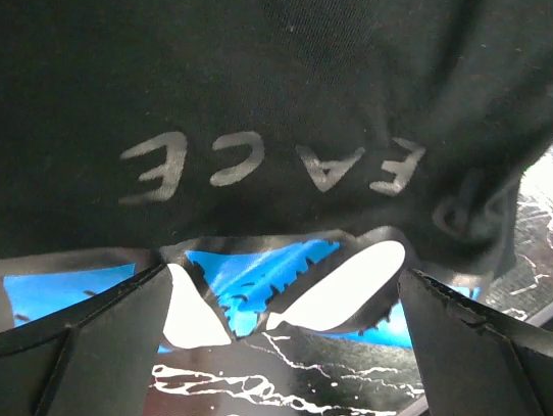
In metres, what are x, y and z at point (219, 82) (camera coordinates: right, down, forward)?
(-0.016, -0.036, 0.118)

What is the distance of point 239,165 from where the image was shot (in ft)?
0.453

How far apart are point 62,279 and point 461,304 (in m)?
0.129

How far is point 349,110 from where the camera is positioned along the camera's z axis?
132 millimetres

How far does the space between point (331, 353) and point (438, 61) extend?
190mm

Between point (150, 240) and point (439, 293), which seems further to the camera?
point (150, 240)

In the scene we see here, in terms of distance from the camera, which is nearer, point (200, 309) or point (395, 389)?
point (200, 309)

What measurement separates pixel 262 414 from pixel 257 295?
0.522ft

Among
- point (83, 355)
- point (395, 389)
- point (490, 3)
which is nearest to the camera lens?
point (83, 355)

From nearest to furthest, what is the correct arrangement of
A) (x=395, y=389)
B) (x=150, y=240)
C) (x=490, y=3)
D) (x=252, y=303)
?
(x=490, y=3) < (x=150, y=240) < (x=252, y=303) < (x=395, y=389)

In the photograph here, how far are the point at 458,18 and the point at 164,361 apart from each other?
0.219m

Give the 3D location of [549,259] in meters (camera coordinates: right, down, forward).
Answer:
(0.167, 0.031, 0.234)

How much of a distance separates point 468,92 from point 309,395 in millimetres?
230

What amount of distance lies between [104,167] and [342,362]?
203 mm

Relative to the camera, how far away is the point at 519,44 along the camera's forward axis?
120 mm

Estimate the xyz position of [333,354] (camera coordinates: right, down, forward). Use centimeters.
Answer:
(3.7, 9.5, 25.3)

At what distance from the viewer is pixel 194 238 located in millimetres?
147

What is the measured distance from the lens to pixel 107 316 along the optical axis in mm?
97

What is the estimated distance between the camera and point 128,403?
0.108 metres

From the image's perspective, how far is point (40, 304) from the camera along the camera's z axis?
14.1 cm

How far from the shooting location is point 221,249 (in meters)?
0.150

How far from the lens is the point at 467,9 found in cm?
11.4
